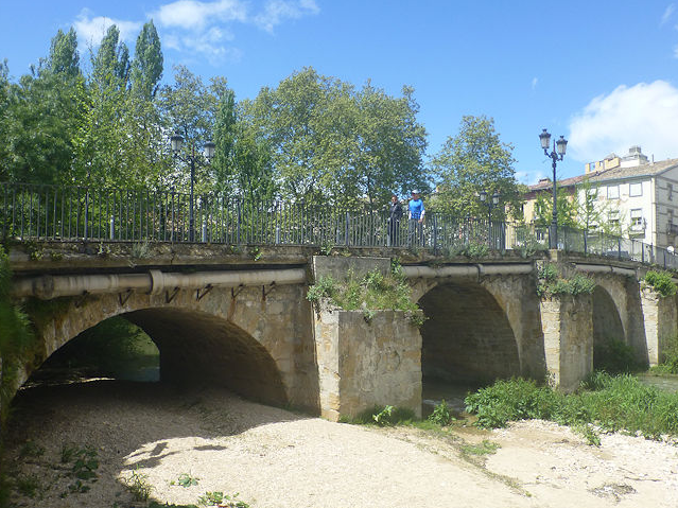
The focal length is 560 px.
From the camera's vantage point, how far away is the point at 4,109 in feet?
54.1

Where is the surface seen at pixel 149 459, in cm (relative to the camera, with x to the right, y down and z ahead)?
(-272, 295, 797)

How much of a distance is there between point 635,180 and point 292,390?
44212mm

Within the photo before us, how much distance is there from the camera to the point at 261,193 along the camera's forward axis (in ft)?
87.9

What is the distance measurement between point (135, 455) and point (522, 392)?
32.0 feet

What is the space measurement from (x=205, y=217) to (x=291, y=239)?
221 cm

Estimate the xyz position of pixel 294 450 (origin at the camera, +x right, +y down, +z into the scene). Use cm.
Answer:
(-72, 315, 893)

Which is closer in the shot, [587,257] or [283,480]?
[283,480]

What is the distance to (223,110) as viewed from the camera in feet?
98.5

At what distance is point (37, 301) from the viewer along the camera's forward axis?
25.4 feet

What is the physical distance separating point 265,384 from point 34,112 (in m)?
10.4

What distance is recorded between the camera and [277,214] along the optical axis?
37.1 feet

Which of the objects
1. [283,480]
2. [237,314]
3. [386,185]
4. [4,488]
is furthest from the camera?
[386,185]

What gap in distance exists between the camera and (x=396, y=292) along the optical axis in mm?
12248

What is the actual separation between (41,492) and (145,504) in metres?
1.19

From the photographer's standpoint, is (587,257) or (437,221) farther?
(587,257)

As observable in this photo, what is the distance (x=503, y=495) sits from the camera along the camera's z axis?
26.1 feet

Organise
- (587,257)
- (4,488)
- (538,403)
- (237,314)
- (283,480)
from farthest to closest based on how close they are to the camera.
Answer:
(587,257) → (538,403) → (237,314) → (283,480) → (4,488)

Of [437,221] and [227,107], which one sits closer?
[437,221]

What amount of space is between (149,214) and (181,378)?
16.1ft

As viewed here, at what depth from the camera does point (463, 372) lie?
18684 millimetres

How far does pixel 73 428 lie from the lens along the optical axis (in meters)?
8.70

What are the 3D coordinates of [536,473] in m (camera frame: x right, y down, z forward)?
(3.39, 3.78, 9.57)
